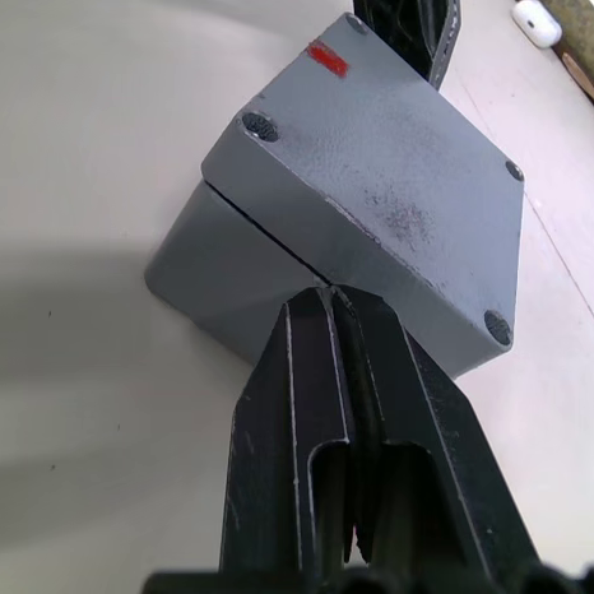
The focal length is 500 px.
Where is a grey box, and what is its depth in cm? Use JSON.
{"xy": [219, 277], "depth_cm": 11.8}
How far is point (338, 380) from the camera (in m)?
0.068
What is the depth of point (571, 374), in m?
0.234
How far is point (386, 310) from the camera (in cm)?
9.1
